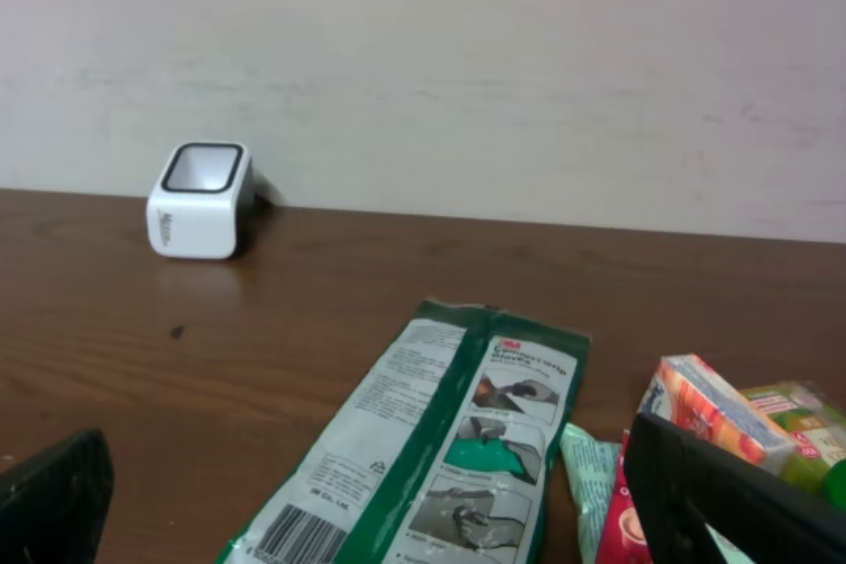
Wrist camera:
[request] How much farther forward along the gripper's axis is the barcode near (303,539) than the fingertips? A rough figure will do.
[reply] about 0.10 m
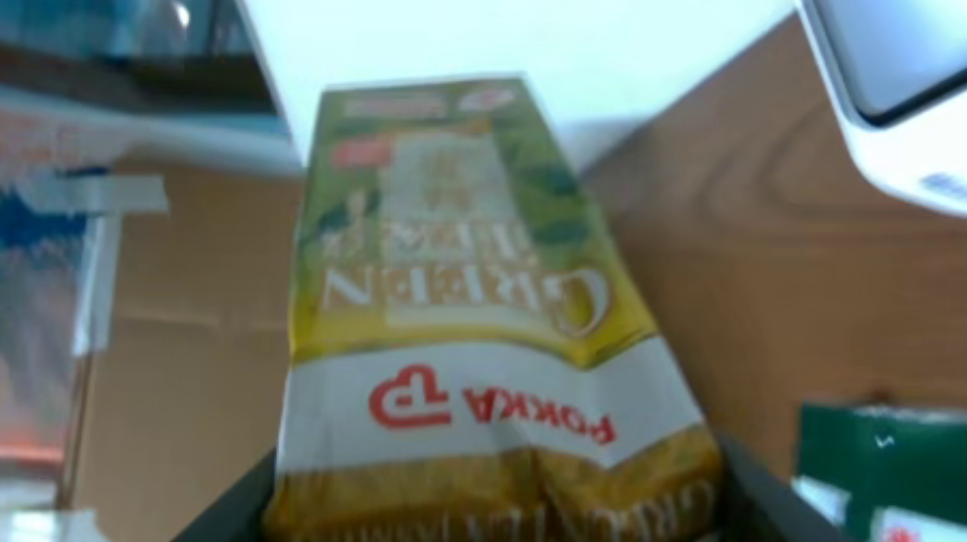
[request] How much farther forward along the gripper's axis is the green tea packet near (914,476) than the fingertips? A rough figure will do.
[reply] about 0.16 m
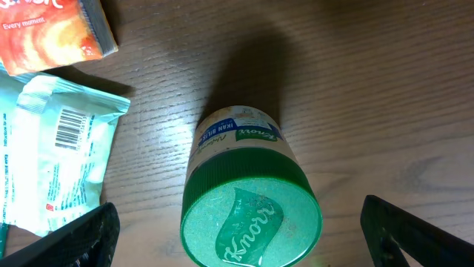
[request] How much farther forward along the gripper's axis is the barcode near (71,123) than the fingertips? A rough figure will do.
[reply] about 0.06 m
